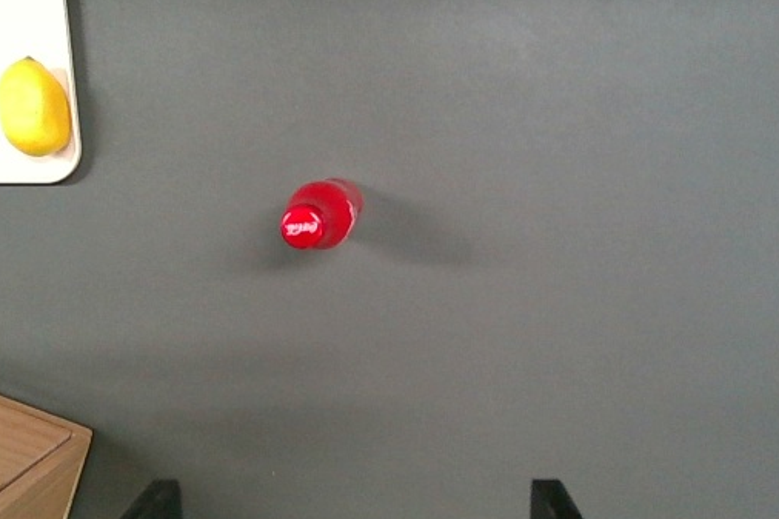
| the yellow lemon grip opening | 5.9 cm |
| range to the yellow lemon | 50.3 cm |
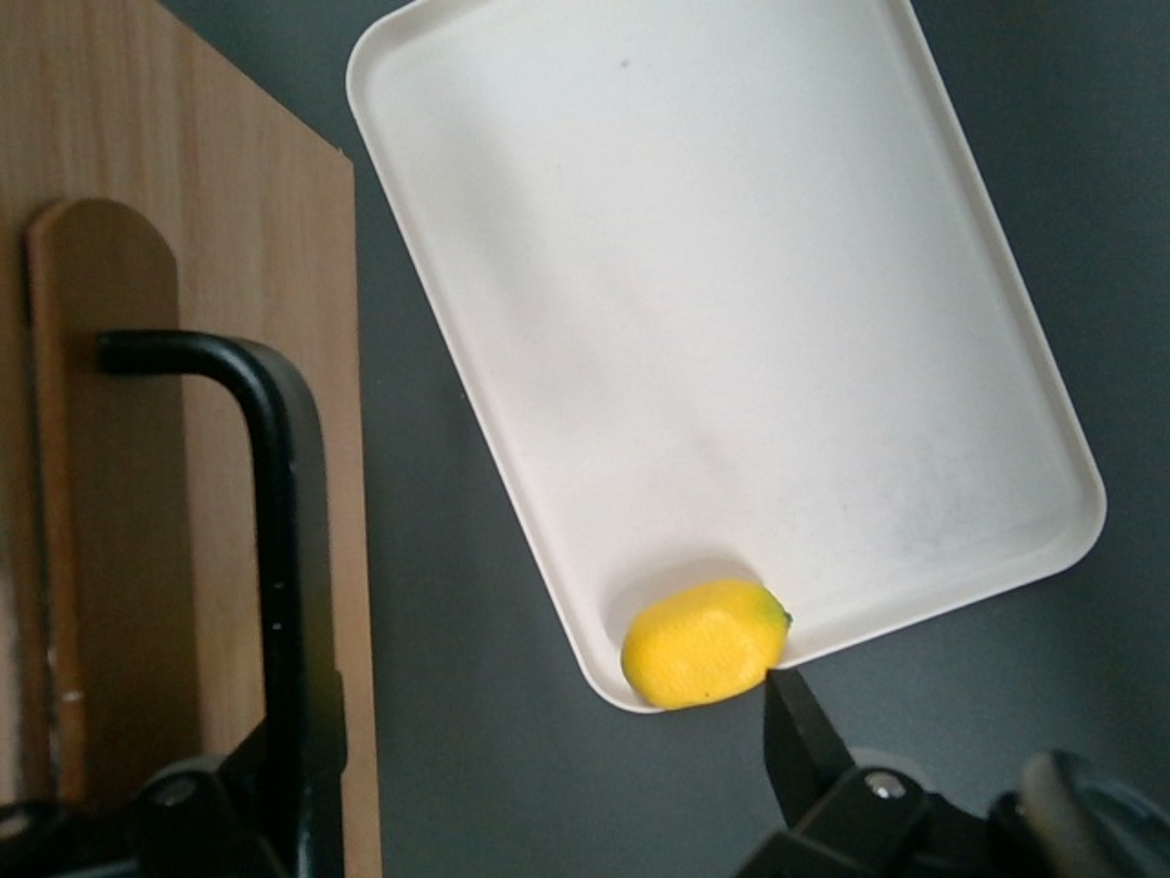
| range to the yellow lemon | 32.4 cm |
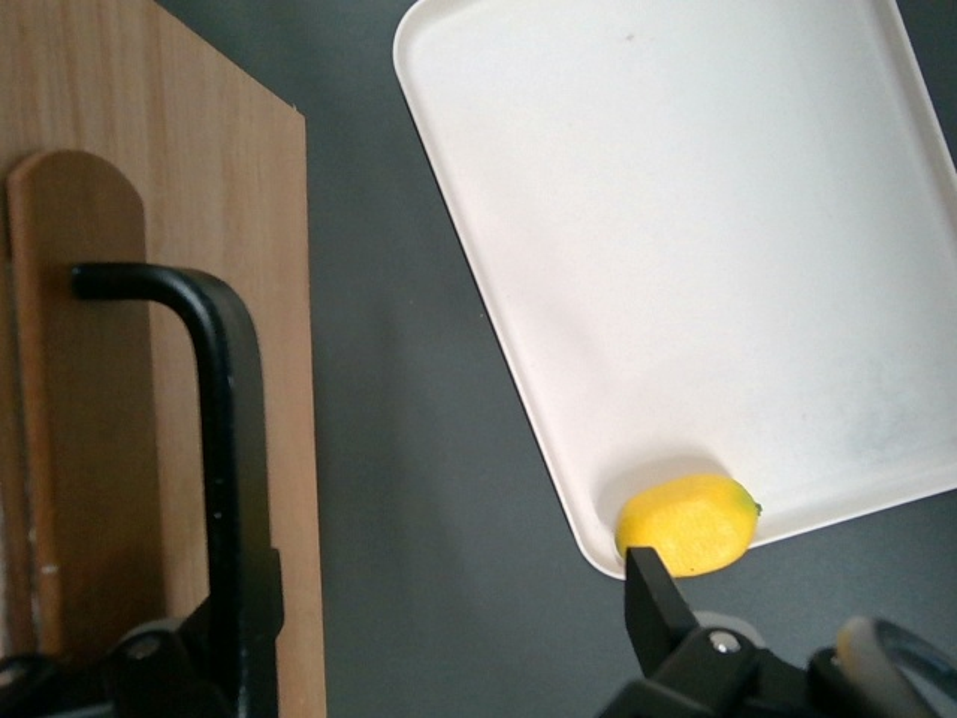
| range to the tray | 34.2 cm |
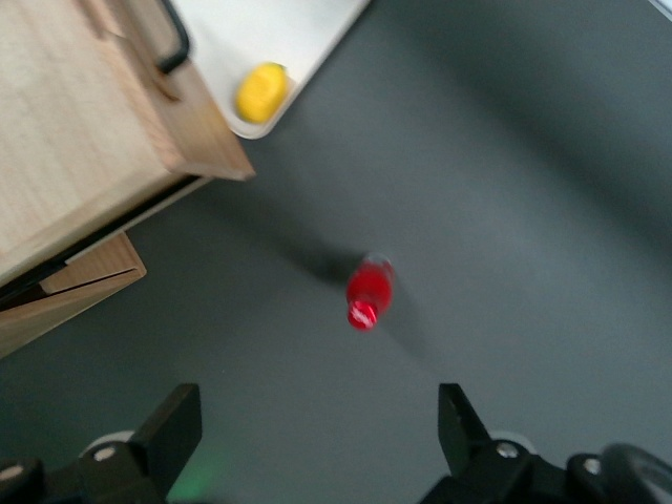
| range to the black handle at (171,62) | 31.4 cm |
